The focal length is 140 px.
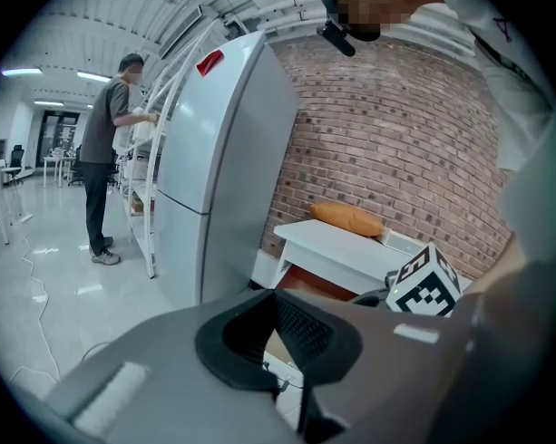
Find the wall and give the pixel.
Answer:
(395,130)

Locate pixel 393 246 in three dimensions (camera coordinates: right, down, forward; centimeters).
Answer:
(54.8, 11.3, 53.7)

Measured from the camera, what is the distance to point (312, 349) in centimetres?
6.0

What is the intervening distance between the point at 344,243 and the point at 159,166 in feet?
3.495

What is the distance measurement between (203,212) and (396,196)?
979 millimetres

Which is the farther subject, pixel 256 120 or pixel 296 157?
pixel 296 157

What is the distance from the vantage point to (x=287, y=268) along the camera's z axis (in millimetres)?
404

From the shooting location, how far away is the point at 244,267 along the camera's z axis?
91.7 centimetres

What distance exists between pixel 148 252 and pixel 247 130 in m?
1.002

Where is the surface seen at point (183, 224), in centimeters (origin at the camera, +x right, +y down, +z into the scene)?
(-38.9, 0.9, 49.8)

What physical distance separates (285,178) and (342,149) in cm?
42.6

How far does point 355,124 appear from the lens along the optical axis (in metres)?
0.699

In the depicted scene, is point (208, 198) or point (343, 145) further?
point (343, 145)

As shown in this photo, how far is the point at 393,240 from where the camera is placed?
1.757 feet

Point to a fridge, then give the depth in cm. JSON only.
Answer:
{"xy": [219, 158], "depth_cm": 43.6}

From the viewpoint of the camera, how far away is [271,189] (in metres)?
0.876

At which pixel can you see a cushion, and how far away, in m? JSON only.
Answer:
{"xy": [349, 219], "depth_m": 0.631}

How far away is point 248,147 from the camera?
1.799ft

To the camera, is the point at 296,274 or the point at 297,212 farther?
the point at 297,212

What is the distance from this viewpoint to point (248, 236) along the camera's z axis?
816 mm
